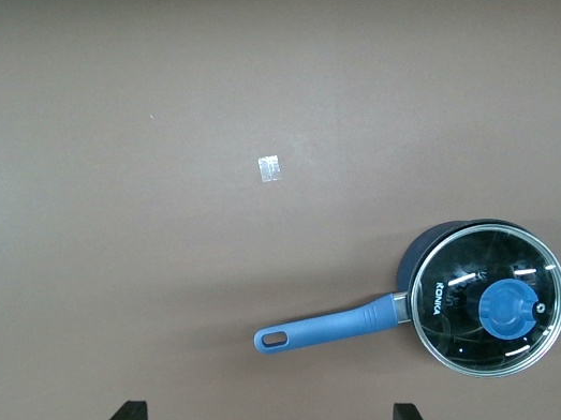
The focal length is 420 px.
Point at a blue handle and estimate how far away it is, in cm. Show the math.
Location: (377, 316)
Opposite edges: (256, 347), (395, 309)
Span in pixels = √((395 - 256)² + (347 - 309)²) = 144 px
True span ≈ 15.9 cm
Depth = focal length · true span / span in pixels = 420 · 15.9 / 144 = 46.4 cm
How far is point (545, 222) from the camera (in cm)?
53.4
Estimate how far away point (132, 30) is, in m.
0.504
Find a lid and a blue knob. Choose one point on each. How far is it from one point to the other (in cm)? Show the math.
Lid: pixel (489, 289), depth ≈ 41.5 cm
Blue knob: pixel (505, 305), depth ≈ 41.4 cm
Gap across the image ≈ 2.3 cm
Depth gap = 41.5 - 41.4 = 0.1 cm
Distance = √(gap across the image² + depth gap²) = √(2.3² + 0.1²) = 2.3 cm
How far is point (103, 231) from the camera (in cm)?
53.2
